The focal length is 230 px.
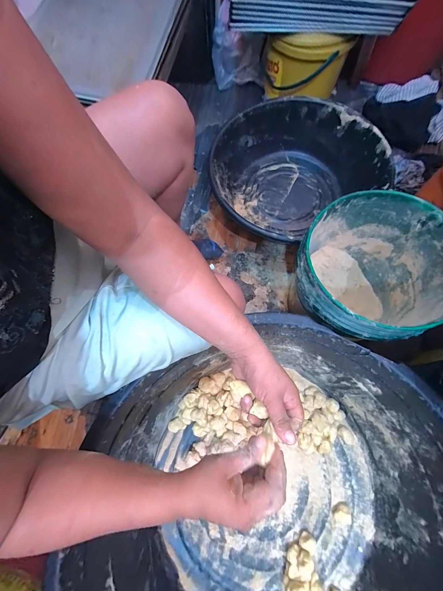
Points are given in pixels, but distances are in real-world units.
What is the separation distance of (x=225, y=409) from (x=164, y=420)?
0.159 meters

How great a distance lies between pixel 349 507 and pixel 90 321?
2.330 ft

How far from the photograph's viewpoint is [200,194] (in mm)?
908

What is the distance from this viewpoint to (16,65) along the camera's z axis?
0.146 m

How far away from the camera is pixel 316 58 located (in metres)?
0.675

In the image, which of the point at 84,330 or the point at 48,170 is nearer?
the point at 48,170

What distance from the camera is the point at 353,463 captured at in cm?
58.8

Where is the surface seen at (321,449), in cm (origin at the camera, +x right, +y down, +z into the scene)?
(25.1, 38.7, 58.0)

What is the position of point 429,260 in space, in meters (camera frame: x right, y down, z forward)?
(0.433, -0.073, 0.480)

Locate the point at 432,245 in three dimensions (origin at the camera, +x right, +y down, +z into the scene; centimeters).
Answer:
(44.3, -10.6, 48.4)

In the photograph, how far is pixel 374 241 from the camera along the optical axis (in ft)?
1.939

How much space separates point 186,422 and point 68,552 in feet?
1.000

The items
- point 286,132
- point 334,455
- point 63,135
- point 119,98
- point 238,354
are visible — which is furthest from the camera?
point 286,132

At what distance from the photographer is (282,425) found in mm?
282

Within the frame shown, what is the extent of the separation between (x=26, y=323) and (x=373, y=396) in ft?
2.006

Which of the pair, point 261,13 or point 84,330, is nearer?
point 84,330

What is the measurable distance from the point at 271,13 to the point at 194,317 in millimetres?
894

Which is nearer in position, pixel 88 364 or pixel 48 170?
pixel 48 170

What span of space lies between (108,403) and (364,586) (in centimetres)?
67.0

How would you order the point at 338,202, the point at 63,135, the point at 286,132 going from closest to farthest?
1. the point at 63,135
2. the point at 338,202
3. the point at 286,132

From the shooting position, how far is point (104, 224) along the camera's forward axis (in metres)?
0.238

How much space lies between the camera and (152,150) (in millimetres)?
411

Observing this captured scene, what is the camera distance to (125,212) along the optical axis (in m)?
0.245
